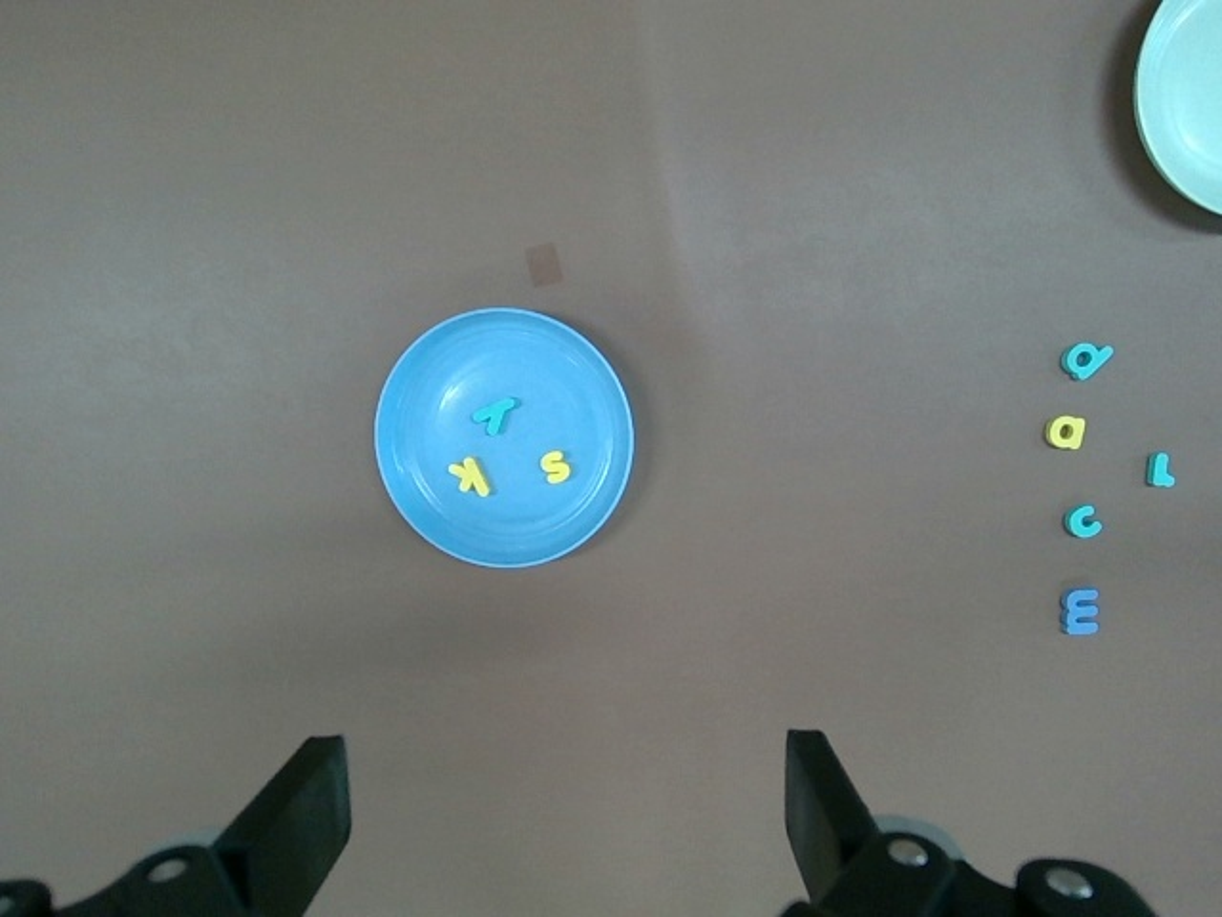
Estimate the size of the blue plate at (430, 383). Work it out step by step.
Actual span ≈ 19.9 cm
Edge pixels: (505, 308), (505, 568)
Span in pixels = 568 − 308 = 260 px
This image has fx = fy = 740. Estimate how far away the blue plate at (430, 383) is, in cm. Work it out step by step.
Distance = focal length × actual span ÷ span in pixels = 740 × 19.9 ÷ 260 = 56.6 cm
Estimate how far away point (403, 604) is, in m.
0.610
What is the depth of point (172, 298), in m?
0.583
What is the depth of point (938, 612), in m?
0.590
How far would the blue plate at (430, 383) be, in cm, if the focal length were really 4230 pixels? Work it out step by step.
Distance = focal length × actual span ÷ span in pixels = 4230 × 19.9 ÷ 260 = 323.8 cm
